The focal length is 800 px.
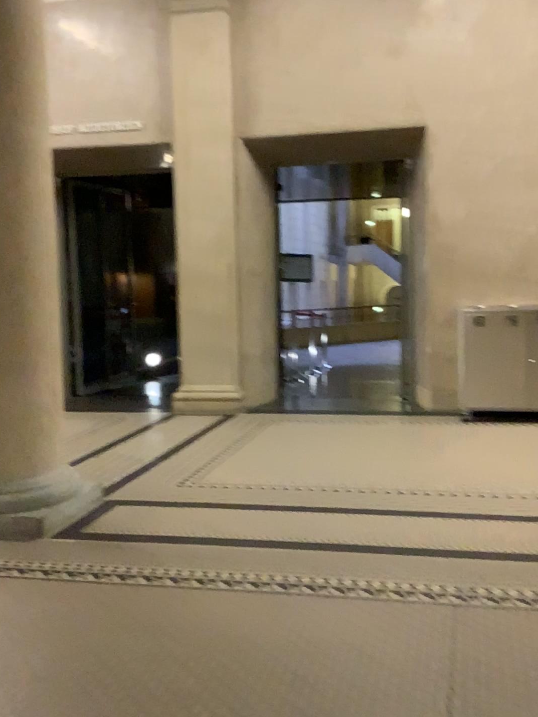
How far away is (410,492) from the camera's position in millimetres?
4813

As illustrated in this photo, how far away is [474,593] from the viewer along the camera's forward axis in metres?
3.36

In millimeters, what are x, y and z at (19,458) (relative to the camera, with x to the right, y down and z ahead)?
(-1354, 539, 4414)

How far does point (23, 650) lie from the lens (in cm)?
297

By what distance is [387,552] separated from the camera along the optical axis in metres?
3.90

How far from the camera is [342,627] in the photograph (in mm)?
3083

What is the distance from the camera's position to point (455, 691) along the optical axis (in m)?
2.59

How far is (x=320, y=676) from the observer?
2.72 m

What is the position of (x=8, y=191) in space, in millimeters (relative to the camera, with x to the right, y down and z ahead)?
(-1388, -891, 4266)

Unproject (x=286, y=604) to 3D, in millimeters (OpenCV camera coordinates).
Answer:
(72, 1002, 3312)

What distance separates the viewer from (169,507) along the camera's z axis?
15.4ft

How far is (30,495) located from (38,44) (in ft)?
8.08

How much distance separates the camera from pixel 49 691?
2.67 metres

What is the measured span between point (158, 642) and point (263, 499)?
1867 mm
